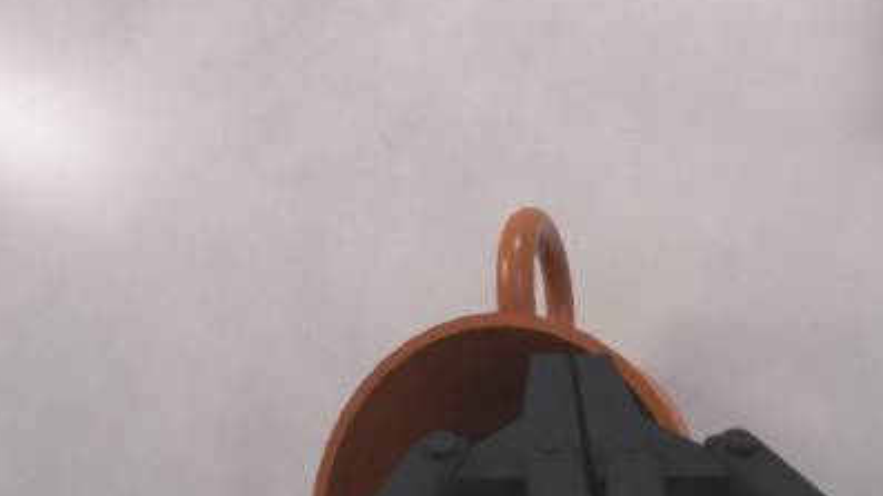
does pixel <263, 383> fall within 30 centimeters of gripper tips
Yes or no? Yes.
